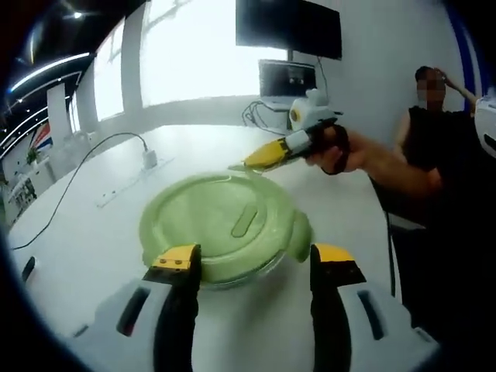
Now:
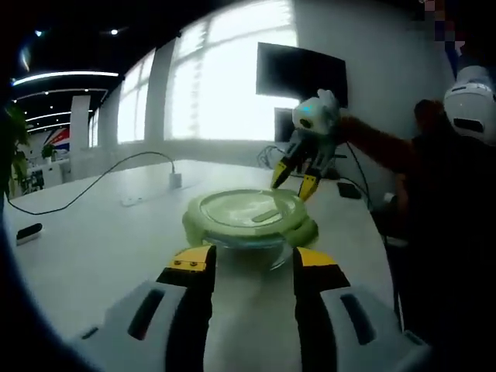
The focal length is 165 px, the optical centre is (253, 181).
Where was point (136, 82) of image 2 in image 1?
[108, 56]
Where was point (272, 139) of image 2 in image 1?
[257, 94]
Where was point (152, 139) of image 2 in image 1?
[132, 108]
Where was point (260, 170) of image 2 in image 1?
[244, 130]
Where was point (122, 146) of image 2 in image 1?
[103, 122]
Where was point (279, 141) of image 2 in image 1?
[265, 95]
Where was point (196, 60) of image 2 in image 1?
[169, 19]
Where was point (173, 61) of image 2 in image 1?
[145, 26]
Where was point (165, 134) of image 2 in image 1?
[144, 102]
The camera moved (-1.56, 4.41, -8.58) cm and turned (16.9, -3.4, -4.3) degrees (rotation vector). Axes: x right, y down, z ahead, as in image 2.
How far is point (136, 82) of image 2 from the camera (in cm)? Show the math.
In image 1: (108, 56)
Lens distortion: too large to triangulate
Depth ≈ 244.1 cm
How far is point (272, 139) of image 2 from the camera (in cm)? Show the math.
In image 1: (257, 94)
Lens distortion: too large to triangulate
Depth ≈ 142.9 cm
